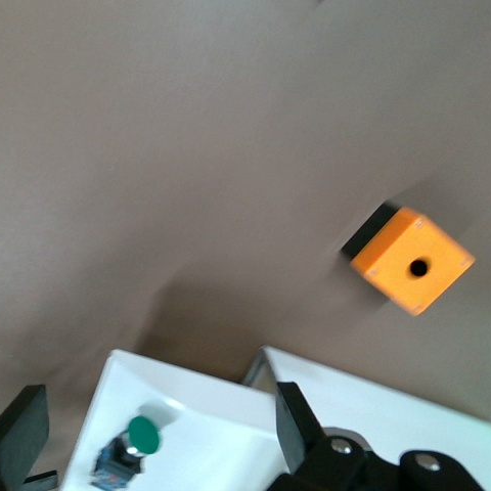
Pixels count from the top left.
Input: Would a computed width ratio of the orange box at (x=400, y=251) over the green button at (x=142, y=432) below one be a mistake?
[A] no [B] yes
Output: [B] yes
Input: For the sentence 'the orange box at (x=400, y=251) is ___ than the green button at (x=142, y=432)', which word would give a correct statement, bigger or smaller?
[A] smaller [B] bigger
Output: [B] bigger
